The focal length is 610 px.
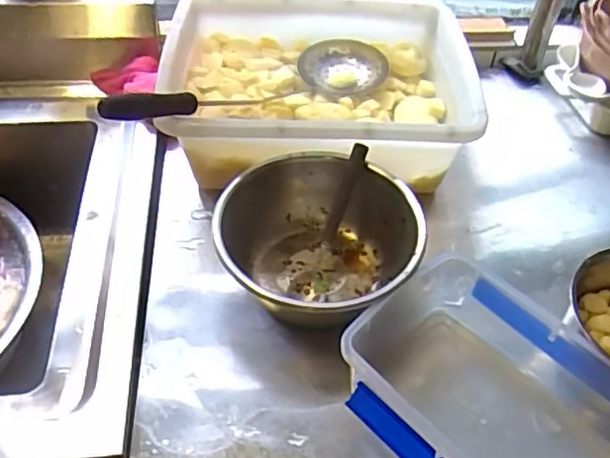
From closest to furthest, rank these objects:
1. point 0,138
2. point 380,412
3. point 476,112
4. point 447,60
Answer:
1. point 380,412
2. point 476,112
3. point 447,60
4. point 0,138

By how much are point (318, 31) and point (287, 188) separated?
0.292m

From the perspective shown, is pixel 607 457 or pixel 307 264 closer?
pixel 607 457

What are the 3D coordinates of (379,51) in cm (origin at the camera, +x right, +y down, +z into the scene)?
(10.2, -24.3, 82.6)

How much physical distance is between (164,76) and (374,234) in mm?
347

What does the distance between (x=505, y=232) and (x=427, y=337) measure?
0.181 m

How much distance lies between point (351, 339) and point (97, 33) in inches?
22.36

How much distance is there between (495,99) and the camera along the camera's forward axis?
0.918 meters

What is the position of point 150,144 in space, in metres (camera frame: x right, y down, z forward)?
(-0.212, -0.116, 0.836)

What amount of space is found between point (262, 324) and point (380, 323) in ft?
0.407

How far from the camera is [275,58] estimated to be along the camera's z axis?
0.802 m

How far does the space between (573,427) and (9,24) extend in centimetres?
83.5

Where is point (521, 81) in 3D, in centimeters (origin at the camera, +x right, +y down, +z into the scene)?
(33.6, -22.9, 93.2)

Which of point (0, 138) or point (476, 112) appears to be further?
point (0, 138)

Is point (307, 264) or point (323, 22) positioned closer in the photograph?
point (307, 264)

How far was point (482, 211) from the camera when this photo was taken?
0.743 m

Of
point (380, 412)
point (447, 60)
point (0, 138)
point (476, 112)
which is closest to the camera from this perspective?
point (380, 412)

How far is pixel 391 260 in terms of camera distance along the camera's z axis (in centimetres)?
67.9

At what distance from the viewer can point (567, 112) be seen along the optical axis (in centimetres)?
91.5

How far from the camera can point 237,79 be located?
775 mm

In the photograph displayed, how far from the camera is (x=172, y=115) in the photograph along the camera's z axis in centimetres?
64.5

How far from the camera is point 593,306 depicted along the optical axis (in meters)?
0.616

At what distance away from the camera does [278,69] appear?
2.605 feet
